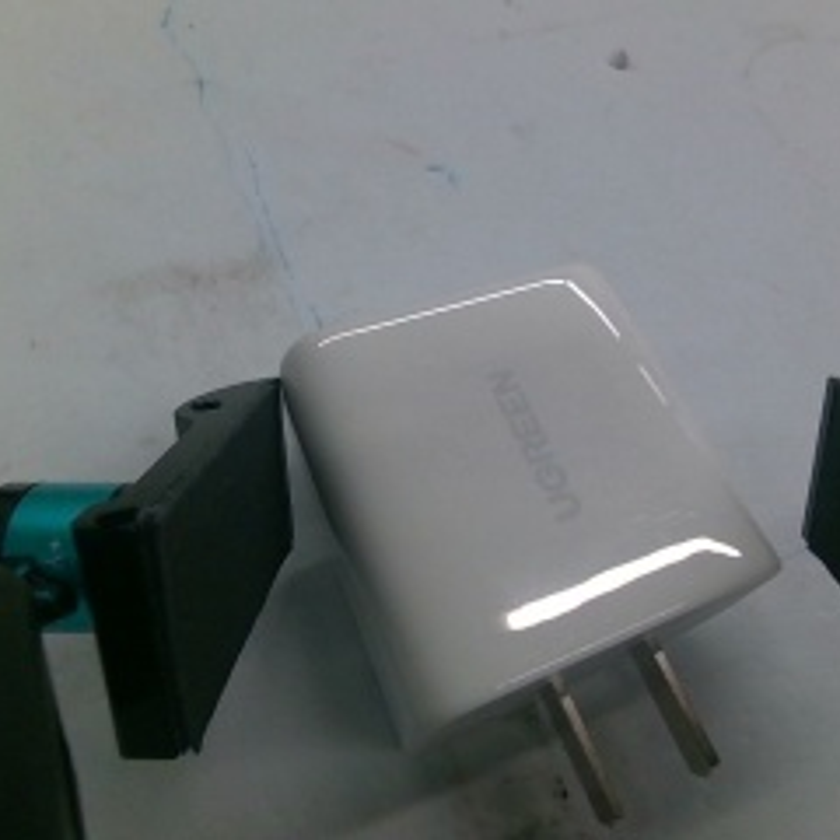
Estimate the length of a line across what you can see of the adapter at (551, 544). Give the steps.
Actual span ~ 4.5 cm
Edge pixels: (359, 614), (721, 483)
Span in pixels = sqrt((721 - 359)**2 + (614 - 483)**2) = 385 px
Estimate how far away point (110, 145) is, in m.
0.14
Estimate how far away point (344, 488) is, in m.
0.09
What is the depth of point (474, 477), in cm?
9.3
